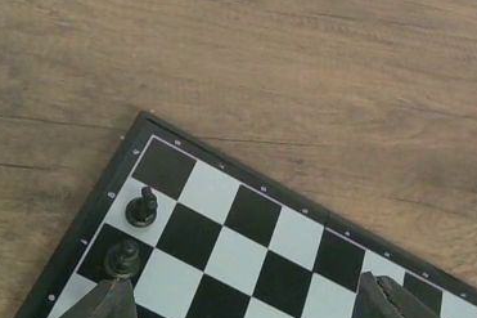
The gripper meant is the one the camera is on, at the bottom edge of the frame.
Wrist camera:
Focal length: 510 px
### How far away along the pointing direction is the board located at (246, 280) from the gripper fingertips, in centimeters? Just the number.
16

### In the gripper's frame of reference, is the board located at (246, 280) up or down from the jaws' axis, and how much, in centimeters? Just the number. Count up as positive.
-14

